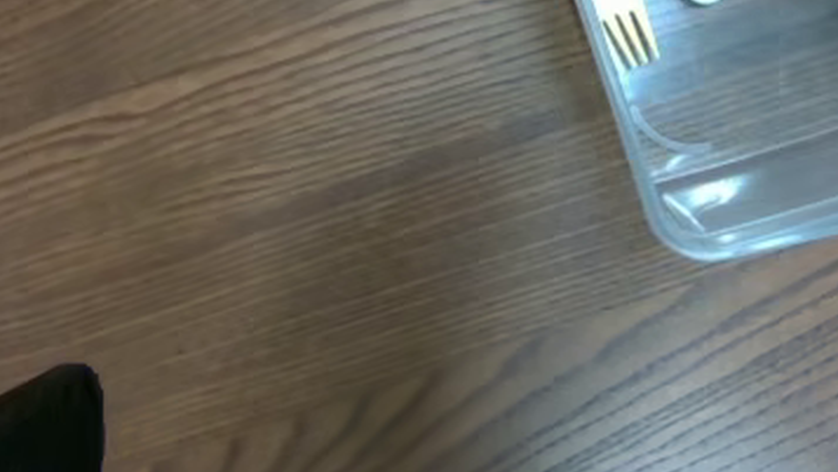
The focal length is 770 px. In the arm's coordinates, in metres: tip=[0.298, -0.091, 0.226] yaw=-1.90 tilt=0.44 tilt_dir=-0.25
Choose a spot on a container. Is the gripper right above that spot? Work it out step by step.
Container: pixel (836, 109)
Going straight down, the gripper lands at: (499, 203)
Gap right in the image ~ 0.143 m
Gap up in the image ~ 0.042 m
Image right, in the arm's axes = (cos(yaw), sin(yaw)) = (cos(-1.90), sin(-1.90)) = (-0.323, -0.946)
Image up, in the arm's axes = (-sin(yaw), cos(yaw)) = (0.946, -0.323)
Move = gap right * image right + gap up * image up = 0.143 * (-0.323, -0.946) + 0.042 * (0.946, -0.323) = (-0.006, -0.149) m
Goal = tip + move = (0.298, -0.091) + (-0.006, -0.149) = (0.292, -0.240) m
Length of the move = sqrt((-0.006)**2 + (-0.149)**2) = 0.149 m
Lined up (within 0.02 m)? 0.149 >= 0.02, so no
